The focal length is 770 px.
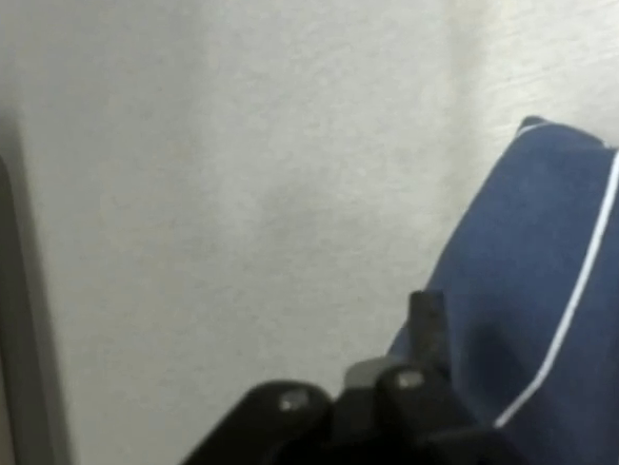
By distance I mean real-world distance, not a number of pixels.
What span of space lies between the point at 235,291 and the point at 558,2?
0.145 meters

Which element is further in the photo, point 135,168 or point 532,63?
point 135,168

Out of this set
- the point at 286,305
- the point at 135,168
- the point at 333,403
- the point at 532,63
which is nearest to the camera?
the point at 333,403

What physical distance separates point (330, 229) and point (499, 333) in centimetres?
9.2

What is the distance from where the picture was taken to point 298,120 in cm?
26.7

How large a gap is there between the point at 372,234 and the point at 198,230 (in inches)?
3.11

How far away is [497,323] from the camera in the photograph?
0.174 metres

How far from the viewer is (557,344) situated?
16.5 cm

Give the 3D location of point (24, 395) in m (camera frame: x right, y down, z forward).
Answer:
(-0.123, 0.071, 0.354)

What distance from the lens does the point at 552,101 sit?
20.8 cm

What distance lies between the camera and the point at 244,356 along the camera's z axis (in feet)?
0.898

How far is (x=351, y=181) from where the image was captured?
25.1cm

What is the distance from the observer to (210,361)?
0.284 metres

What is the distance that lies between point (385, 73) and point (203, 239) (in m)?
0.095

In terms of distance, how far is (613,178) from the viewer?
0.163 metres

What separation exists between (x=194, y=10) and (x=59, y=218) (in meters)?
0.111

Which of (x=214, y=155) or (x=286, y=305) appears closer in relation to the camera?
(x=286, y=305)

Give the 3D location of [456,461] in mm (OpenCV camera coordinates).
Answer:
(18, 29, 95)

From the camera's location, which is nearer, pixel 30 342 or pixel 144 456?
pixel 144 456

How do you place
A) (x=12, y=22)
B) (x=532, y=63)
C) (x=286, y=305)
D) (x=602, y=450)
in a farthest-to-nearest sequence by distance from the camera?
(x=12, y=22) > (x=286, y=305) > (x=532, y=63) > (x=602, y=450)

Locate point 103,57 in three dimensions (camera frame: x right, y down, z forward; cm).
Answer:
(-8.6, -7.4, 34.0)

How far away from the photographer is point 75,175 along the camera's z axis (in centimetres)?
34.6
